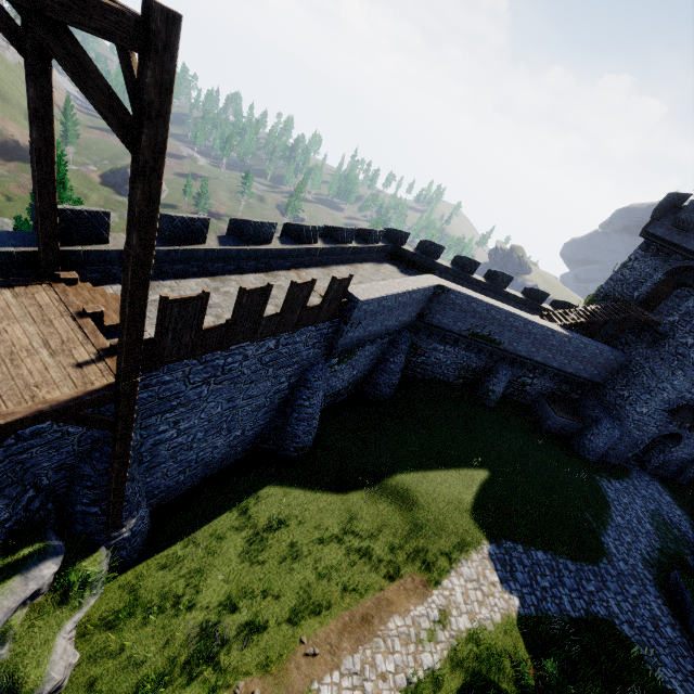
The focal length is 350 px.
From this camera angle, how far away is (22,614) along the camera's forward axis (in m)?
8.16

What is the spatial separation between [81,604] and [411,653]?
9632mm

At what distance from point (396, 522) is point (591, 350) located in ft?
61.3

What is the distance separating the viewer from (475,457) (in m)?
20.1

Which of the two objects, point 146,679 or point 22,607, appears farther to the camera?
point 146,679

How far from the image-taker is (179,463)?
505 inches

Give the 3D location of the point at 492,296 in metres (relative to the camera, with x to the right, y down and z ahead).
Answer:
(10.76, -3.72, 25.59)

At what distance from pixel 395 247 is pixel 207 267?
13609 millimetres

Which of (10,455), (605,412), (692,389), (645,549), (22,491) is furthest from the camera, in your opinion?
(605,412)

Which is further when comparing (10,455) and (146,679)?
(146,679)

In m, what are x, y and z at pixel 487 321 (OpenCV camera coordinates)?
(8.90, -1.61, 21.98)

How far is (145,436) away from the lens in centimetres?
1035

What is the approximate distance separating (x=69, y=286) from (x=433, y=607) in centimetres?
1520

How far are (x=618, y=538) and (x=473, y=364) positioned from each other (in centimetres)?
1250

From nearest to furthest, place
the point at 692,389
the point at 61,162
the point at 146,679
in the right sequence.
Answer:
the point at 146,679, the point at 61,162, the point at 692,389

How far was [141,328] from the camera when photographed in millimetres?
6219

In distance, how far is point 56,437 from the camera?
800cm

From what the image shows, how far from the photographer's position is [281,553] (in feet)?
43.2

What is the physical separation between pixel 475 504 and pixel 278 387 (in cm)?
1138

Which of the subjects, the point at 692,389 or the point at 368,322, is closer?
the point at 368,322

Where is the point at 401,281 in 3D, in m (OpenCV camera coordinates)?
(2.78, -3.34, 17.64)

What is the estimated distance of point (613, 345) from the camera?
87.2 feet

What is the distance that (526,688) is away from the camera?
37.9ft
